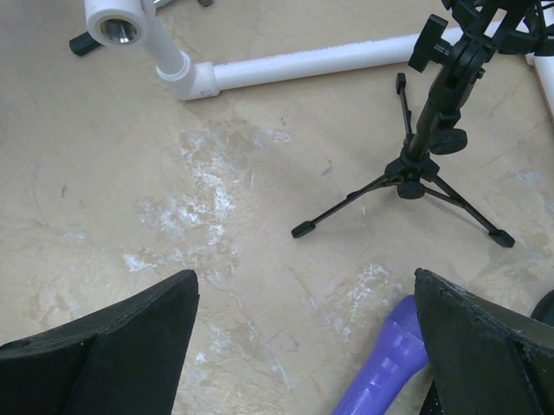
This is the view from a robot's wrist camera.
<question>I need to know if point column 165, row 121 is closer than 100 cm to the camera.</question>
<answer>yes</answer>
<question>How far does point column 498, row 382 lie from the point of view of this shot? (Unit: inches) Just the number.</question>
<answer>3.1</answer>
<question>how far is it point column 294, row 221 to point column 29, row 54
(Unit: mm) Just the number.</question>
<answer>366</answer>
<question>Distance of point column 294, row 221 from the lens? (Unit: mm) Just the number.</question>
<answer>363</answer>
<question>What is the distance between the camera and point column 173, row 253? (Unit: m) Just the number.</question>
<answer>0.371</answer>
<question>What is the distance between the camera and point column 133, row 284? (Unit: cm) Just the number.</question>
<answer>36.9</answer>
